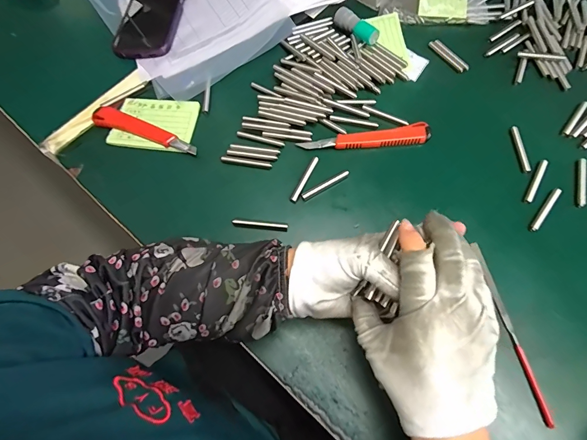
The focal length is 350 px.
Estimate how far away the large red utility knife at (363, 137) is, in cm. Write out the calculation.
Opposite edges: (300, 148), (429, 130)
Real size across the line of sight ≈ 15.0 cm
Size in pixels = sqrt((429 - 300)^2 + (148 - 130)^2) = 130 px
Depth = focal length * real size / size in pixels = 350 * 15.0 / 130 = 40.4 cm
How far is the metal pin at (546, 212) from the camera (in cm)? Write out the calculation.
Opposite edges: (559, 188), (531, 231)
Real size across the line of sight ≈ 5.4 cm
Size in pixels = sqrt((559 - 531)^2 + (231 - 188)^2) = 51 px
Depth = focal length * real size / size in pixels = 350 * 5.4 / 51 = 37.1 cm
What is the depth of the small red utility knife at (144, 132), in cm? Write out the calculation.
Opposite edges: (92, 115), (196, 148)
Real size across the line of sight ≈ 12.8 cm
Size in pixels = sqrt((196 - 92)^2 + (148 - 115)^2) = 109 px
Depth = focal length * real size / size in pixels = 350 * 12.8 / 109 = 41.1 cm
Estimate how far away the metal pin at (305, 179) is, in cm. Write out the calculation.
Opposite edges: (316, 156), (291, 202)
Real size across the line of sight ≈ 5.8 cm
Size in pixels = sqrt((316 - 291)^2 + (202 - 156)^2) = 52 px
Depth = focal length * real size / size in pixels = 350 * 5.8 / 52 = 39.0 cm
